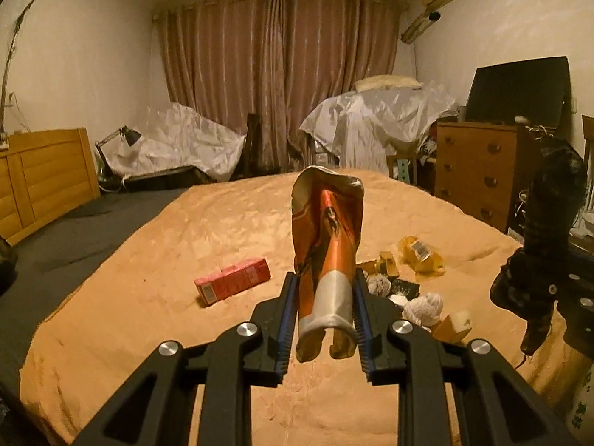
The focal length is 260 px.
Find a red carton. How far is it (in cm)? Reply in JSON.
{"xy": [232, 278], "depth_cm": 41.3}
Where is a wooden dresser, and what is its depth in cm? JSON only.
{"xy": [476, 174], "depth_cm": 135.0}
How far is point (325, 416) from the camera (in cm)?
20.8
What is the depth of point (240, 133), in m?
2.36
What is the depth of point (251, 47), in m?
2.15
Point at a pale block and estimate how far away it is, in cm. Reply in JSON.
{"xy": [455, 323], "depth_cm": 26.7}
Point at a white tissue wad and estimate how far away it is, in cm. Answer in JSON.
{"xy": [425, 304], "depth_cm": 31.2}
